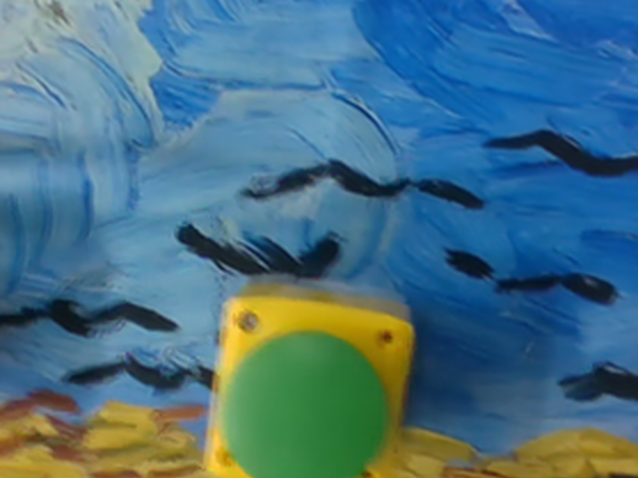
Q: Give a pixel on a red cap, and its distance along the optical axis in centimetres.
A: I don't see a red cap.
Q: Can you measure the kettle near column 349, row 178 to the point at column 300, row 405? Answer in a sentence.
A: The camera can't see the kettle from here.
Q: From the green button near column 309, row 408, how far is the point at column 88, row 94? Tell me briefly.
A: Best guess: 17.1 centimetres.
